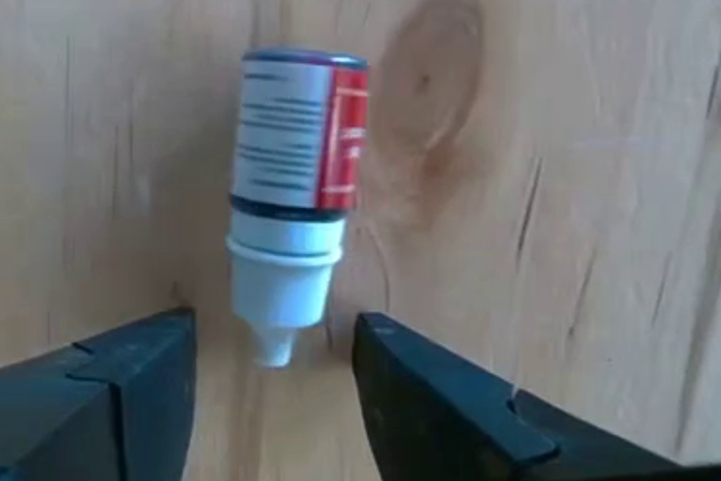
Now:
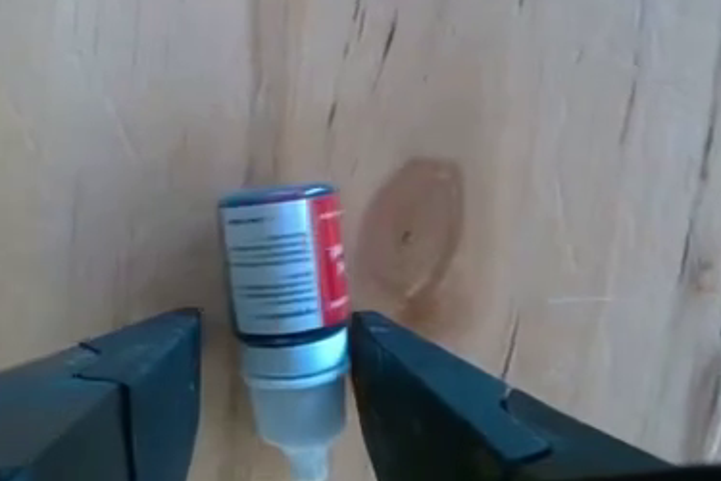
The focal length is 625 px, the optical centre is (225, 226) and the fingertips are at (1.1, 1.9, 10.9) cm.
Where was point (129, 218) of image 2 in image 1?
[127, 73]
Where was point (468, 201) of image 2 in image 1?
[489, 41]
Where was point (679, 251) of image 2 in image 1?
[707, 85]
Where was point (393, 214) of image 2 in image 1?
[410, 59]
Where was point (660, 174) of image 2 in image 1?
[692, 1]
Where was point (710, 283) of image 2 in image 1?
out of view
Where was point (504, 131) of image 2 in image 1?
out of view
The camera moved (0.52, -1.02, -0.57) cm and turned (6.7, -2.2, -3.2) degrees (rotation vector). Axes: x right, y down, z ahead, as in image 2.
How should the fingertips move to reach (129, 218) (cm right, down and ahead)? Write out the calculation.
In image 1: (127, 73)
Lens distortion: small
Corrected for the turn = (127, 73) rotated by (-6.7, 2.2, 3.2) degrees = (160, 145)
Parallax in y = 145 − 218 = -73 px
Pixels from centre = 145 − 226 = -81 px
Depth = (focal length × move down − pixels from centre × move ahead) ÷ parallax = (625 × (-1.02) − (-81) × (-0.57)) ÷ (-73) = (-637.5 − 46.17) ÷ (-73) = -683.67 ÷ (-73) = 9.4 cm
Right of the camera = (x − centre x) × depth ÷ focal length = (129 − 225) × 9.4 ÷ 625 = -1.4 cm
Down from the camera = (y − centre y) × depth ÷ focal length = (218 − 226) × 9.4 ÷ 625 = -0.1 cm
Offset = (right, down, depth) − fingertips = (-1.4, -0.1, 9.4) − (1.1, 1.9, 10.9) = (-2.5, -2.0, -1.5) cm
Would closing now pinch that exact spot? no
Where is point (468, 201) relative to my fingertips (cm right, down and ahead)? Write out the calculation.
In image 1: (489, 41)
Lens distortion: small
Corrected for the turn = (489, 41) rotated by (-6.7, 2.2, 3.2) degrees = (518, 131)
Parallax in y = 131 − 201 = -70 px
Pixels from centre = 131 − 226 = -95 px
Depth = (focal length × move down − pixels from centre × move ahead) ÷ parallax = (625 × (-1.02) − (-95) × (-0.57)) ÷ (-70) = (-637.5 − 54.15) ÷ (-70) = -691.65 ÷ (-70) = 9.9 cm
Right of the camera = (x − centre x) × depth ÷ focal length = (468 − 225) × 9.9 ÷ 625 = 3.8 cm
Down from the camera = (y − centre y) × depth ÷ focal length = (201 − 226) × 9.9 ÷ 625 = -0.4 cm
Offset = (right, down, depth) − fingertips = (3.8, -0.4, 9.9) − (1.1, 1.9, 10.9) = (2.7, -2.3, -1.0) cm
Would closing now pinch that exact spot? no
